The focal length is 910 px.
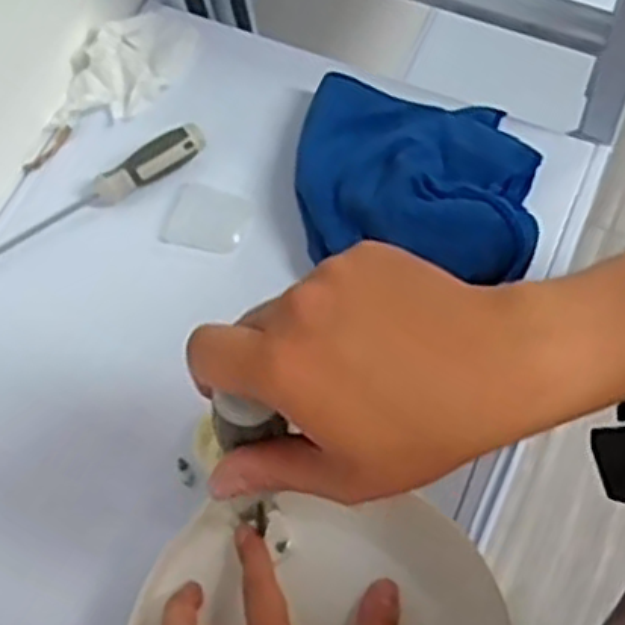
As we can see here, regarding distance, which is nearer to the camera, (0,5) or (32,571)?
(32,571)

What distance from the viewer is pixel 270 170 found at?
691 millimetres

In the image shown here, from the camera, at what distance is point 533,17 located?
1.995 feet

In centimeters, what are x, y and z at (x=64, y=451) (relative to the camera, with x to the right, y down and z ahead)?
(-16.7, 9.2, 63.7)

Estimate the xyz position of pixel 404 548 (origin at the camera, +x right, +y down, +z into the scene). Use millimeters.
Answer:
(53, 134, 538)

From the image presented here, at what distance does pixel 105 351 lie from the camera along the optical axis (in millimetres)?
658

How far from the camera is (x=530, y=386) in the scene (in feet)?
1.080

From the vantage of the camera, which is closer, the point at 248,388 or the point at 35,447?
the point at 248,388

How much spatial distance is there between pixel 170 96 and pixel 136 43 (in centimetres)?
7.3

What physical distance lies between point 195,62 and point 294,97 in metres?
0.086

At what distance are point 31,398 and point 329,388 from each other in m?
0.382

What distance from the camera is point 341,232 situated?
2.010 feet

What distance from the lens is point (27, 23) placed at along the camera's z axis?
70.2cm

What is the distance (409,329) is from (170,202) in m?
0.391

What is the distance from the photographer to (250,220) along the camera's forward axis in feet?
2.209

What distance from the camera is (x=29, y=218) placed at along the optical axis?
27.85 inches

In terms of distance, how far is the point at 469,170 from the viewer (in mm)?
632

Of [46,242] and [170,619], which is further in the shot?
[46,242]

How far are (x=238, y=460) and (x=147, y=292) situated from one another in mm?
316

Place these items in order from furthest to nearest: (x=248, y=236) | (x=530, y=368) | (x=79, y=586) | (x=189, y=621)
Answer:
(x=248, y=236) → (x=79, y=586) → (x=189, y=621) → (x=530, y=368)

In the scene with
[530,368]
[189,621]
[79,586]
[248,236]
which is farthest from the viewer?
[248,236]

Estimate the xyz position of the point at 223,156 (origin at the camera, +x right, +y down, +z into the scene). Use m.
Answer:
(-0.068, -0.119, 0.690)

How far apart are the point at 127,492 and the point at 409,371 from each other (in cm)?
34.0
